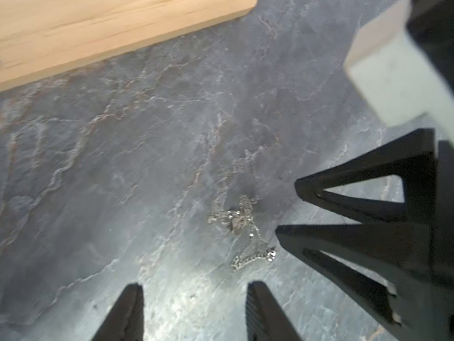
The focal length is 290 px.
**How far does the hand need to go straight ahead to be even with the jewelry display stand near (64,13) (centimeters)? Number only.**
11

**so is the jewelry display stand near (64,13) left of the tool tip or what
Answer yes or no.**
Yes.

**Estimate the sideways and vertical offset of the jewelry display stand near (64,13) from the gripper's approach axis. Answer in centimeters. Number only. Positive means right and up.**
[-7, 7]

